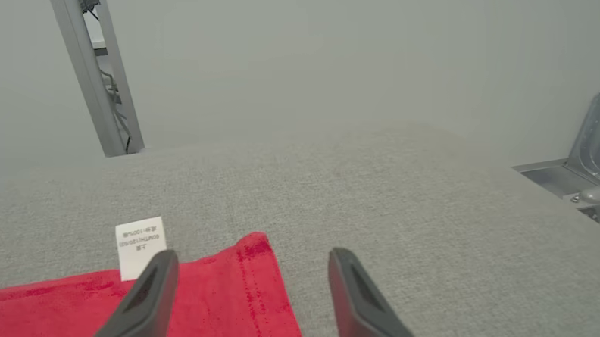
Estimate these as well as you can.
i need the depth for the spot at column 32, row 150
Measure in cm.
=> Somewhere near 57.2cm.
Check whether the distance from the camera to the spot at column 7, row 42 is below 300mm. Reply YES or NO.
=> NO
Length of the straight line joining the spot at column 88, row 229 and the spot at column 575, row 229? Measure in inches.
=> They're about 12.3in apart.
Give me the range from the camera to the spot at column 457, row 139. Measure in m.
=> About 0.390m from the camera.
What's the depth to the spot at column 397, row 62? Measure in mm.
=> 715mm, roughly.
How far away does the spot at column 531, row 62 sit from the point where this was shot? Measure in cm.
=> That's 79.7cm.
